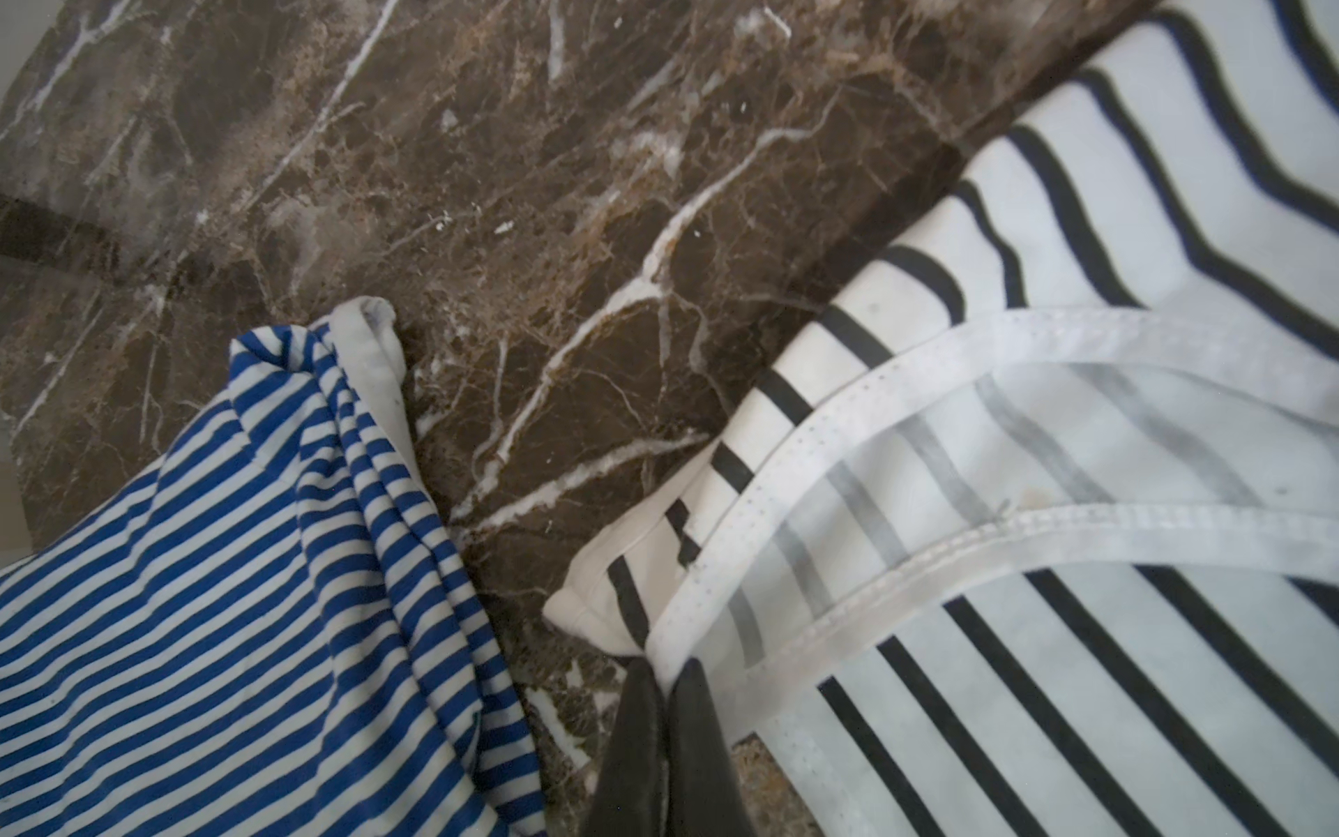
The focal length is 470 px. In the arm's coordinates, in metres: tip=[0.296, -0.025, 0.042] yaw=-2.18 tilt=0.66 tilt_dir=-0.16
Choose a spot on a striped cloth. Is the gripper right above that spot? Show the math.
Striped cloth: at (253, 669)
Where the gripper would land: (705, 630)
Error right in the picture ≈ -0.149 m
Error up in the picture ≈ -0.020 m
Picture right, in the arm's axes = (cos(yaw), sin(yaw)) = (cos(-2.18), sin(-2.18)) = (-0.572, -0.820)
Picture up, in the arm's axes = (-sin(yaw), cos(yaw)) = (0.820, -0.572)
Move = error right × picture right + error up × picture up = -0.149 × (-0.572, -0.820) + (-0.020) × (0.820, -0.572) = (0.069, 0.134) m
Goal = tip + move = (0.296, -0.025) + (0.069, 0.134) = (0.365, 0.109) m
Distance to move = √(0.069² + 0.134²) = 0.151 m
Lined up (within 0.02 m)? 0.151 ≥ 0.02, so no
